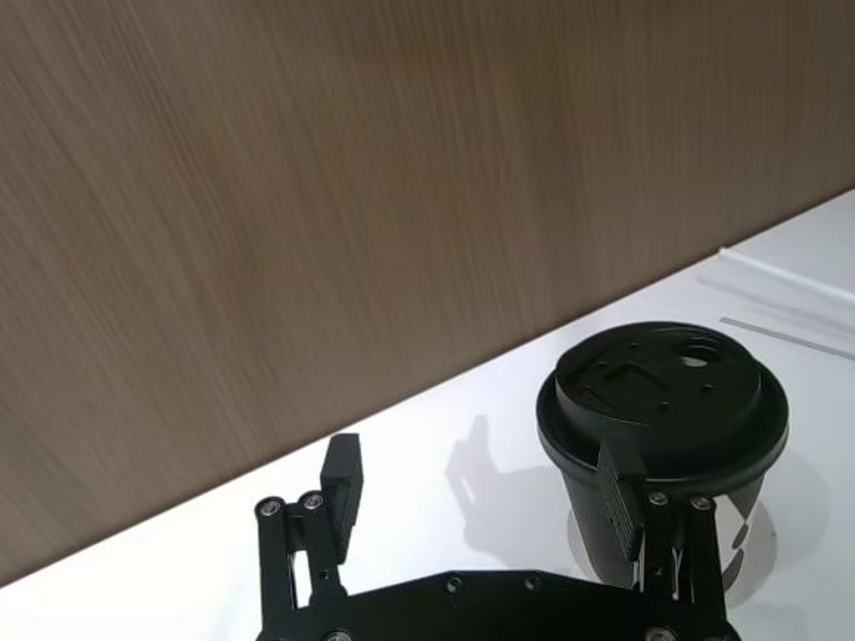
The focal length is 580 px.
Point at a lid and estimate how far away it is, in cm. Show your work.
Pixel: (672, 391)
Opposite edges: (541, 396), (786, 407)
Size in the image = sqrt((786 - 541)^2 + (407 - 396)^2) = 245 px
Physical size ≈ 8.3 cm
Distance from the camera = focal length * physical size / size in the image = 580 * 8.3 / 245 = 19.6 cm
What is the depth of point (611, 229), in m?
0.448
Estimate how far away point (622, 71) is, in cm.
39.9
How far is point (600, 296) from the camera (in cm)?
47.1
